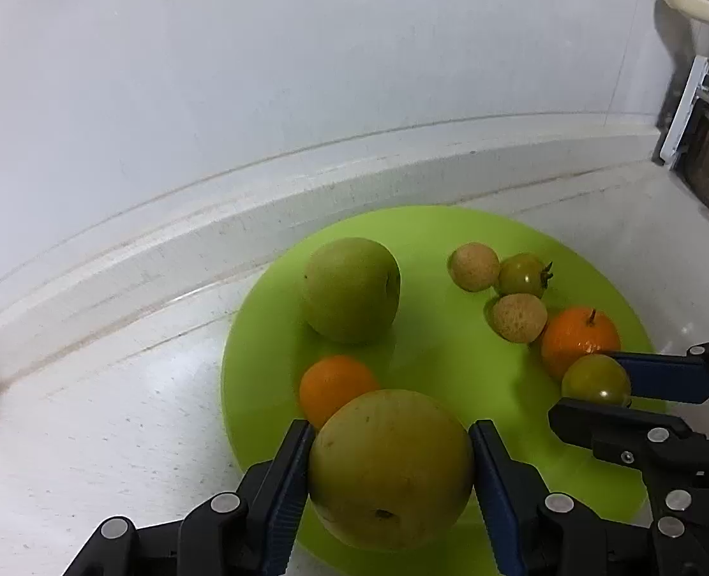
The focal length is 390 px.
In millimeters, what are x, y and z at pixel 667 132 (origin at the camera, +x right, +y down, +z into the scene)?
(383, -211, 348)

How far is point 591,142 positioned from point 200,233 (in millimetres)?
351

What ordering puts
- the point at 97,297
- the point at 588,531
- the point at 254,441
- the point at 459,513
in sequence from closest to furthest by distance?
the point at 588,531
the point at 459,513
the point at 254,441
the point at 97,297

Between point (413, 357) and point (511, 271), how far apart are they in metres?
0.070

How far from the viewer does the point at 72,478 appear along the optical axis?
0.489 ft

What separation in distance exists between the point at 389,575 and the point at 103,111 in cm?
23.9

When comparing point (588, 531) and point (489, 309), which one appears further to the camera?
point (489, 309)

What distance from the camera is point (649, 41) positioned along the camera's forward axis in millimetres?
260

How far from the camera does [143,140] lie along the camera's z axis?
6.87 inches

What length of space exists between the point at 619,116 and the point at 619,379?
358 millimetres

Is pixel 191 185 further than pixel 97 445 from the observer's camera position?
Yes

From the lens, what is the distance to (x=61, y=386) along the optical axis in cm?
18.8

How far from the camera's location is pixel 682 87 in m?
0.334

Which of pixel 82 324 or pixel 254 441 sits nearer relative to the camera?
pixel 254 441

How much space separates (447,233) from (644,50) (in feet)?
1.078

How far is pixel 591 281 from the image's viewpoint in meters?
0.205

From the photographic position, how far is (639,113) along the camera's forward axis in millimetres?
337

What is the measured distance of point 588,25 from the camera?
0.754 ft

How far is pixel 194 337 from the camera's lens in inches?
8.30

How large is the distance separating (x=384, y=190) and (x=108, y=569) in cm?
24.5

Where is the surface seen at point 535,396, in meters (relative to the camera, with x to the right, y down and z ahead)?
(0.088, 0.052, 0.171)

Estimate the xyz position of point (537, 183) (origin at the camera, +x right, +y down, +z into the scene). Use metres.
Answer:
(0.162, -0.098, 0.317)

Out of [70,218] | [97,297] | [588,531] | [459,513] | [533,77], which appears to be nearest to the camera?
[588,531]
